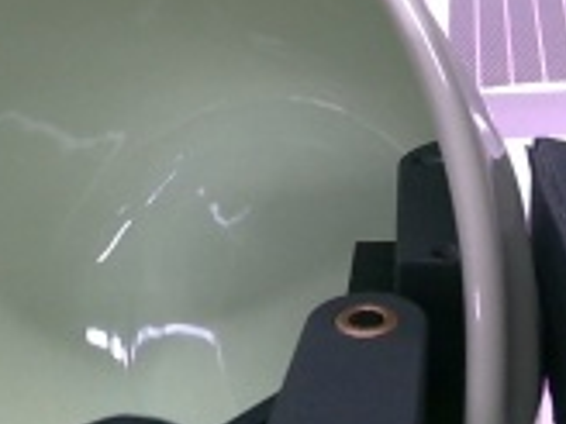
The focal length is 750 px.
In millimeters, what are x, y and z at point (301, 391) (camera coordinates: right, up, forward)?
(2, -15, 63)

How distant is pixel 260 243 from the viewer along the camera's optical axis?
0.173m

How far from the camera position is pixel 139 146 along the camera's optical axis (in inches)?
7.25

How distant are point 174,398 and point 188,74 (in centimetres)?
7.3

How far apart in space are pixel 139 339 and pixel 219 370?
2.1cm

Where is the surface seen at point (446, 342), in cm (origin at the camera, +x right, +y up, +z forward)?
(1.6, -1.3, 7.4)

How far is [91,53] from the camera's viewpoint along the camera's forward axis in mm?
175

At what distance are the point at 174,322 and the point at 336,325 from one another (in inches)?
4.52

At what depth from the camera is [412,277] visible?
0.246 feet

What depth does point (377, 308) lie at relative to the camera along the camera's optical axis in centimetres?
7.2

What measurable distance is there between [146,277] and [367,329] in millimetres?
118

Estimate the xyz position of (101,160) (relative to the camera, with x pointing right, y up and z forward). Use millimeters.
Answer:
(-41, 12, 185)

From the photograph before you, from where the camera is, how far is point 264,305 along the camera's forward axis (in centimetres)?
17.2

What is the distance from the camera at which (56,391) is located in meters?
0.181

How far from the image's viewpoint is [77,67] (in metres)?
0.177

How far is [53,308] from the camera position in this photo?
0.608 feet

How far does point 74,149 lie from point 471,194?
5.05 inches
